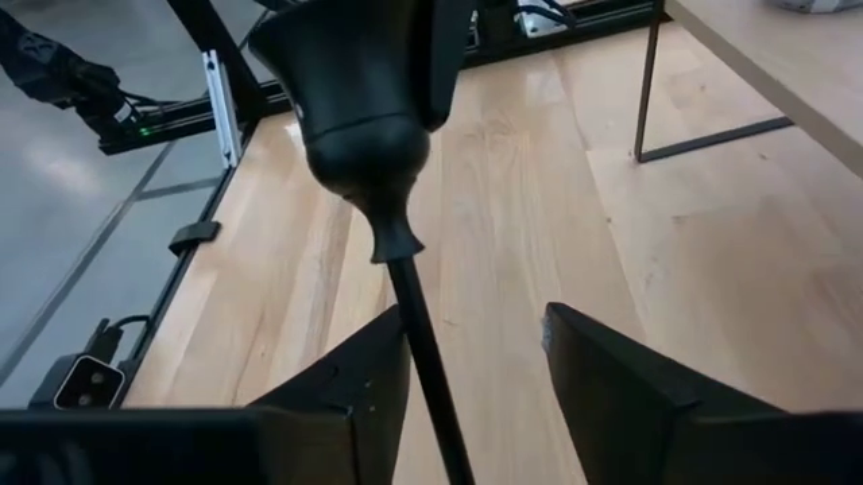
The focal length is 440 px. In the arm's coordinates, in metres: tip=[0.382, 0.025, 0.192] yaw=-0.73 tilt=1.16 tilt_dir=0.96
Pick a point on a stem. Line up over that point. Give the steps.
Stem: pixel (414, 324)
Going straight down, the gripper lands at: (477, 320)
Error right in the picture ≈ -0.010 m
Error up in the picture ≈ -0.011 m
Picture right, in the arm's axes = (cos(yaw), sin(yaw)) = (cos(-0.73), sin(-0.73)) = (0.745, -0.667)
Picture up, in the arm's axes = (-sin(yaw), cos(yaw)) = (0.667, 0.745)
Move = error right × picture right + error up × picture up = -0.010 × (0.745, -0.667) + (-0.011) × (0.667, 0.745) = (-0.015, -0.002) m
Goal = tip + move = (0.382, 0.025) + (-0.015, -0.002) = (0.367, 0.023) m
Length of the move = √((-0.015)² + (-0.002)²) = 0.015 m
Already lined up (within 0.02 m)? 0.015 < 0.02, so yes
